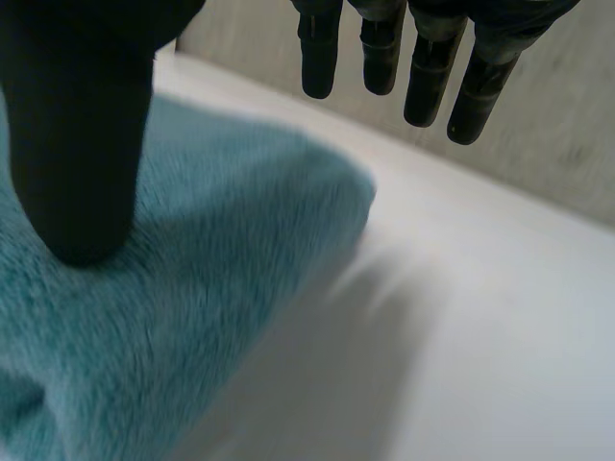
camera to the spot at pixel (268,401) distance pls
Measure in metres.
0.266 m, roughly.

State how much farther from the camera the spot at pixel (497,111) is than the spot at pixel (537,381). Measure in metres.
About 0.226 m further away.

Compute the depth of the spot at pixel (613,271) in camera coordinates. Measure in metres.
The depth is 0.428 m.

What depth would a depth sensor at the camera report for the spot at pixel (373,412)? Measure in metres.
Estimated at 0.271 m.

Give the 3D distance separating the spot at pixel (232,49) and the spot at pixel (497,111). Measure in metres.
About 0.515 m apart.

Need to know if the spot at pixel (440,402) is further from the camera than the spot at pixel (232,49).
nope

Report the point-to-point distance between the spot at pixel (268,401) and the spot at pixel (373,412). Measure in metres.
~0.076 m

